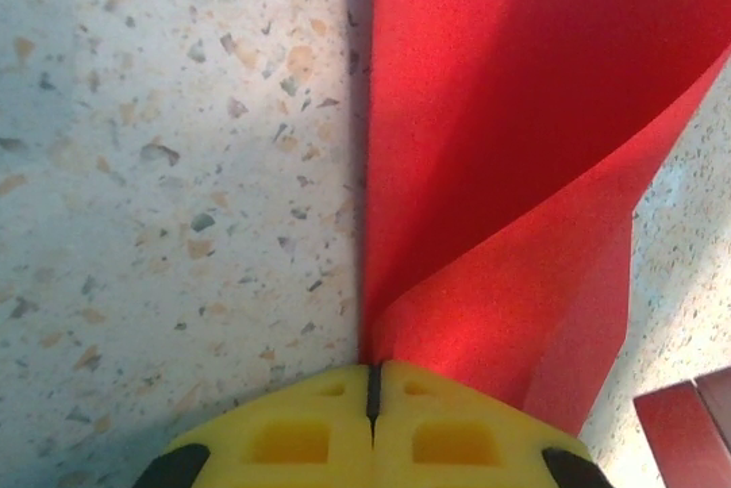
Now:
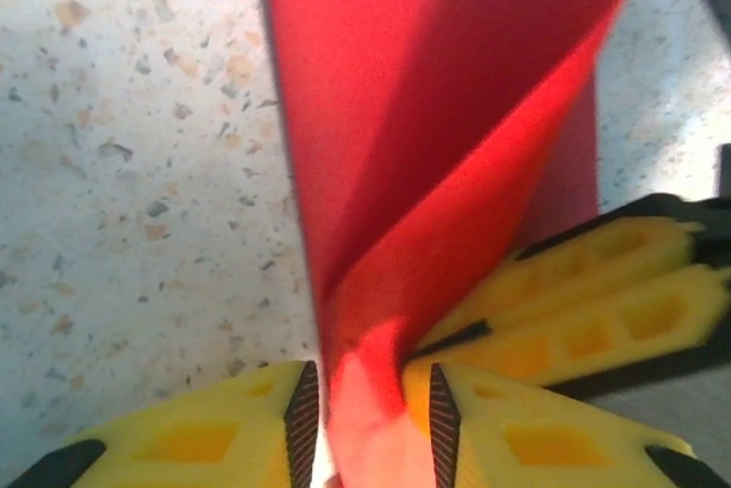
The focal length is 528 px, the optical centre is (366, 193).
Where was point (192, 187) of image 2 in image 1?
[242, 197]
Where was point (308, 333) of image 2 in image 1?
[351, 358]
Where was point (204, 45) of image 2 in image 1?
[266, 31]
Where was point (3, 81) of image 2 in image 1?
[34, 65]
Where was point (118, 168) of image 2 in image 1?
[162, 173]
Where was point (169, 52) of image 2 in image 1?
[227, 38]
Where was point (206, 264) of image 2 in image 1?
[251, 285]
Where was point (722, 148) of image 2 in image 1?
moved
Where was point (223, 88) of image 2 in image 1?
[283, 83]
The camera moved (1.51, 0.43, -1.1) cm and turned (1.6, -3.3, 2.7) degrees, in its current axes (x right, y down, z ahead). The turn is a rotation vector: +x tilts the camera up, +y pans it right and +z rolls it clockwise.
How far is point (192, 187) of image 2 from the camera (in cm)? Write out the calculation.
Match in image 1: (242, 197)
Lens distortion: small
Without the rotation = (242, 197) rotated by (-1.6, 3.3, -2.7) degrees = (274, 217)
Parallax in x = 274 - 192 = 82 px
Pixels from centre = 274 - 366 = -92 px
Depth = (focal length * move right - pixels from centre * move ahead) / parallax = (528 * 1.51 - (-92) * (-1.1)) / 82 = (797.28 - 101.2) / 82 = 696.08 / 82 = 8.5 cm
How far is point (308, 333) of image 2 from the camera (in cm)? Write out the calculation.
Match in image 1: (351, 358)
Lens distortion: small
Without the rotation = (351, 358) rotated by (-1.6, 3.3, -2.7) degrees = (390, 374)
Parallax in x = 390 - 308 = 82 px
Pixels from centre = 390 - 366 = 24 px
Depth = (focal length * move right - pixels from centre * move ahead) / parallax = (528 * 1.51 - 24 * (-1.1)) / 82 = (797.28 - (-26.4)) / 82 = 823.68 / 82 = 10.0 cm
